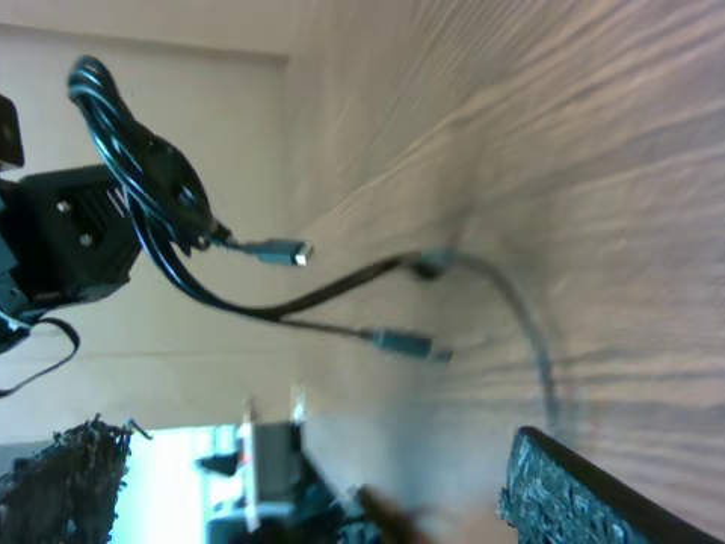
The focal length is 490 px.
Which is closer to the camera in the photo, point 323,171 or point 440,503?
point 440,503

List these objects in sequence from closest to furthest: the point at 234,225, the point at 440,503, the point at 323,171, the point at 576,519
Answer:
the point at 576,519 < the point at 440,503 < the point at 323,171 < the point at 234,225

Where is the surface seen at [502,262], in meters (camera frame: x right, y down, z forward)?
(0.087, -0.006, 0.317)

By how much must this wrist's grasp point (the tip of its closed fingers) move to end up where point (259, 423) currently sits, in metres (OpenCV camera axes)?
(-0.212, 0.287, 0.929)

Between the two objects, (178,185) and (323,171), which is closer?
(178,185)

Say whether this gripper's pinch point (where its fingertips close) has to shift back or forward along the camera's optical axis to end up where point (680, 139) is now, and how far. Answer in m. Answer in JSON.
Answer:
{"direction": "forward", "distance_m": 0.107}

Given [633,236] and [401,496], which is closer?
[633,236]

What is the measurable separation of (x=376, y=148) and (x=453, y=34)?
0.564 feet

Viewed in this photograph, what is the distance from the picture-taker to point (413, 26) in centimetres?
42.4

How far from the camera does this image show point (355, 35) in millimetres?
572

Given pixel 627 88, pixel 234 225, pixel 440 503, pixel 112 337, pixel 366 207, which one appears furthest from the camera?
pixel 234 225

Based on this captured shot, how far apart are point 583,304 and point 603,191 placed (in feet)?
0.184

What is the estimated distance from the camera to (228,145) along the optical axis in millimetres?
1016

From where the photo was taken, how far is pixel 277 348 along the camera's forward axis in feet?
3.354

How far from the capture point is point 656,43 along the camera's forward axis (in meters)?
0.209

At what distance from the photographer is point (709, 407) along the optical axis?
19.5 cm

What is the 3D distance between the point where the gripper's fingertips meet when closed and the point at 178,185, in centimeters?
17.8

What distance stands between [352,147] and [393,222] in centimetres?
16.1

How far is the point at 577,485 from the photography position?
7.3cm

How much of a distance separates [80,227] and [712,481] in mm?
303

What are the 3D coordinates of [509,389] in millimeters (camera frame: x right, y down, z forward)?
(91, 73, 314)

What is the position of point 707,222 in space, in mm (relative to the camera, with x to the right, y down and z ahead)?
(128, -18, 193)

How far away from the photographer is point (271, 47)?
0.950 metres

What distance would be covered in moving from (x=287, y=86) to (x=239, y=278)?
16.18 inches

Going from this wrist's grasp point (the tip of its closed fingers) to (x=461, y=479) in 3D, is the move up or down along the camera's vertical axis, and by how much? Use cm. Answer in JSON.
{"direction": "down", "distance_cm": 12.3}

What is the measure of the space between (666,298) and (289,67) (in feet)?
3.021

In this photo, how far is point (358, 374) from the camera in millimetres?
615
